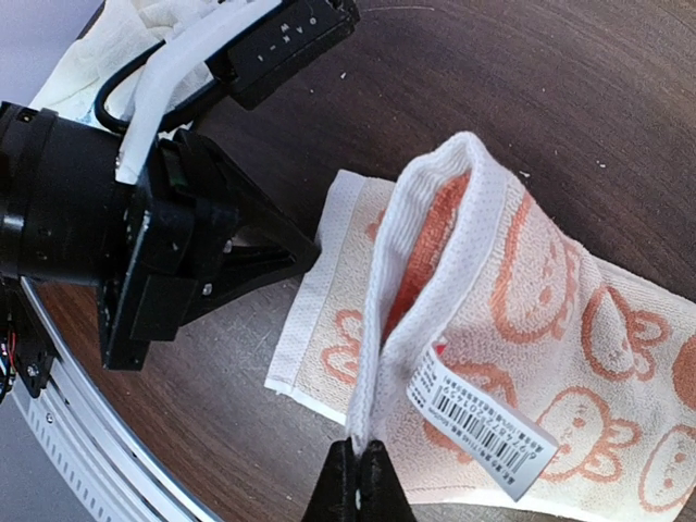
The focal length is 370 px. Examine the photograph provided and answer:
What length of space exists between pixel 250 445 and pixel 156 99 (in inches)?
7.56

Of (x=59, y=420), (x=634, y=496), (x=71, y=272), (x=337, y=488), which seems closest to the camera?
(x=337, y=488)

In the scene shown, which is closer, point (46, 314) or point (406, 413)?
point (406, 413)

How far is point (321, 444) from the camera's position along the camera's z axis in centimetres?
18.8

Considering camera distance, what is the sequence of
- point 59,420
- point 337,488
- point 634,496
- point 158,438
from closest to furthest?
point 337,488
point 634,496
point 158,438
point 59,420

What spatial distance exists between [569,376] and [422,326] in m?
0.092

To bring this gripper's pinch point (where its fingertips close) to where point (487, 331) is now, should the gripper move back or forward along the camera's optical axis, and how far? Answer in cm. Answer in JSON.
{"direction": "forward", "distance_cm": 1.9}

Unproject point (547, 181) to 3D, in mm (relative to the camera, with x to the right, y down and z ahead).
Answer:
(103, -41, 174)

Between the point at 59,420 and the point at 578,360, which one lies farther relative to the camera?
the point at 59,420

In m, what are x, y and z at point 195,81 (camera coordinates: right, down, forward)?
(-0.104, -0.117, 0.208)

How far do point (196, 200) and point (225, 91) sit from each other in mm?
41

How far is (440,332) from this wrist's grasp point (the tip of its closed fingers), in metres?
0.043

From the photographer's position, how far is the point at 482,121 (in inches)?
7.29

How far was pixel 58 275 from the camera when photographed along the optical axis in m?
0.093

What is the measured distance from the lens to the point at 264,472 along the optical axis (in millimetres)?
193

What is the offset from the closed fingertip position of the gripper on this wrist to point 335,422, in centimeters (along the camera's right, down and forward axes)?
(-1.1, 3.4, 9.5)

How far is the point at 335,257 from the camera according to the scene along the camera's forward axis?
0.192m

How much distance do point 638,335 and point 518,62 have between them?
16.6 centimetres

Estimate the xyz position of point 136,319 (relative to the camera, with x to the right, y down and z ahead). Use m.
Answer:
(-0.062, 0.017, 0.093)

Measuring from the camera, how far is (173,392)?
0.213 metres

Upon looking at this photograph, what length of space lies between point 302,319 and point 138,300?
110 millimetres

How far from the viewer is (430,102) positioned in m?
0.193

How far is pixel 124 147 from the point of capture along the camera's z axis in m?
0.092

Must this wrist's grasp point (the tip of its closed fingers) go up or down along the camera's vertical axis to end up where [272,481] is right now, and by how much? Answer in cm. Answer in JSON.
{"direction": "down", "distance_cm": 8.0}

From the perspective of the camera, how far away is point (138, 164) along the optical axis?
9.4cm

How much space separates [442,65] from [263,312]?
0.178 m

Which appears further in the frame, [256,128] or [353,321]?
[256,128]
